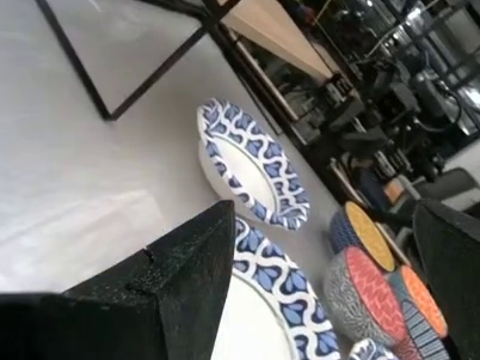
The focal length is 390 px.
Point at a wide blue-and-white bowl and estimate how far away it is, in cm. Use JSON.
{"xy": [245, 163], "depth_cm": 51.4}
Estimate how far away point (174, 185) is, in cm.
37.0
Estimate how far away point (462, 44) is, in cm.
411.7
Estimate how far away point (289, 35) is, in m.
0.522
